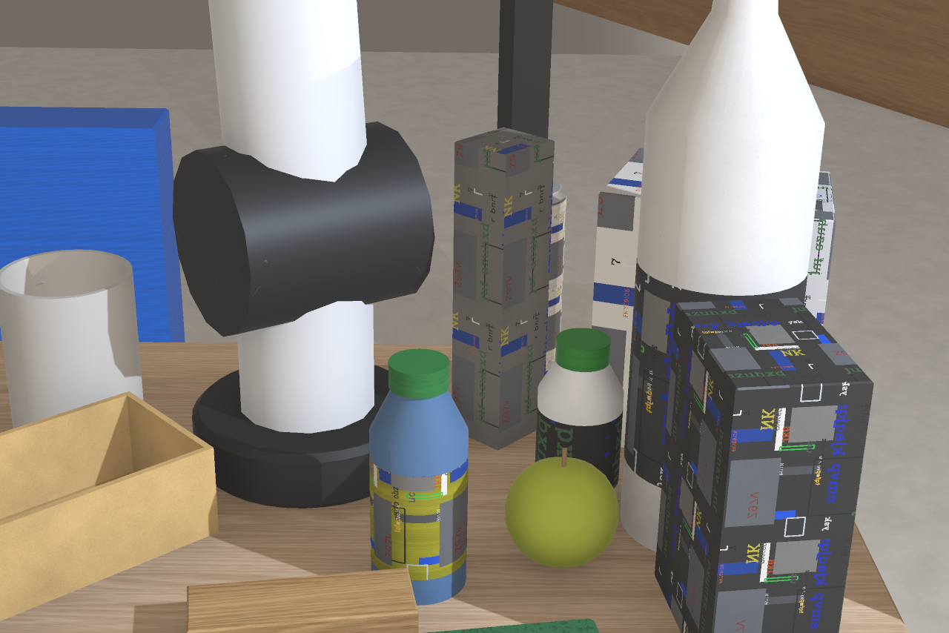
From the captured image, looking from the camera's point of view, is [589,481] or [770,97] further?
[589,481]

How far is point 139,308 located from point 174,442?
1.366 metres

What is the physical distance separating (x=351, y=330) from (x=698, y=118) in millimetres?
240

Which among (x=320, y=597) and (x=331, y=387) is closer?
(x=320, y=597)

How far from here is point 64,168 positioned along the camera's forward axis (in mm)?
2036

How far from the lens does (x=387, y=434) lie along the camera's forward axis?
706 millimetres

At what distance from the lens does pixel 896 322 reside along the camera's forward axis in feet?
10.139

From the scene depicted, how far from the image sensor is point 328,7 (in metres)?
0.755

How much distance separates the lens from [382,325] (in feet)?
9.958

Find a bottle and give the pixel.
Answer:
(420, 477)

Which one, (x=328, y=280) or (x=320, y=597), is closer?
(x=320, y=597)

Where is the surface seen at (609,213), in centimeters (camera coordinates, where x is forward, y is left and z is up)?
(83.6, -7.8, 5.9)

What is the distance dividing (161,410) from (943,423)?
2043 millimetres

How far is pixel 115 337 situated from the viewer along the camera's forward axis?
0.831 meters

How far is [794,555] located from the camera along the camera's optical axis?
0.653 metres

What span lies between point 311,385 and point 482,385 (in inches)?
4.50

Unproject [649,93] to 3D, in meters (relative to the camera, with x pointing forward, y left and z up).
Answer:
(4.820, -0.581, 0.743)

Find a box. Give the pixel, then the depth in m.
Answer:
(759,469), 0.632 m

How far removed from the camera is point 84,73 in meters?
4.931
